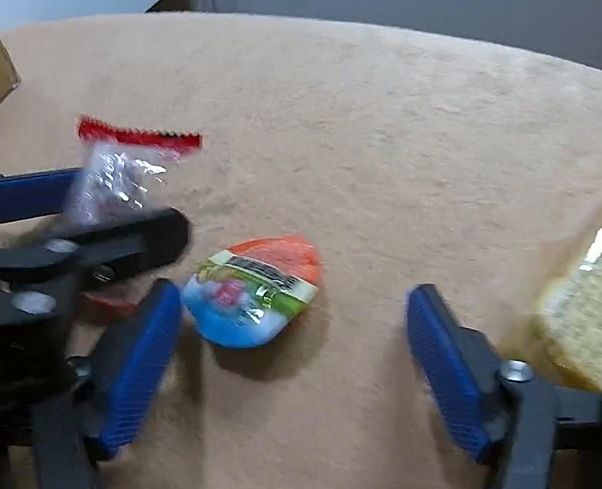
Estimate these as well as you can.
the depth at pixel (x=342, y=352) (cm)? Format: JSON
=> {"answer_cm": 12.6}
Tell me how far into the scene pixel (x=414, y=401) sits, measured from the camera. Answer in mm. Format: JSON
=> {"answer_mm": 116}
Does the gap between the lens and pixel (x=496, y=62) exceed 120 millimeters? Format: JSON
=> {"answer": true}
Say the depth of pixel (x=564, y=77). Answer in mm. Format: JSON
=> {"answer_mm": 181}
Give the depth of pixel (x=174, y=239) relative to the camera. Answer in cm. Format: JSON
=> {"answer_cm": 12.5}
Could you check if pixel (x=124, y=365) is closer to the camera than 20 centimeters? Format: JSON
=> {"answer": true}
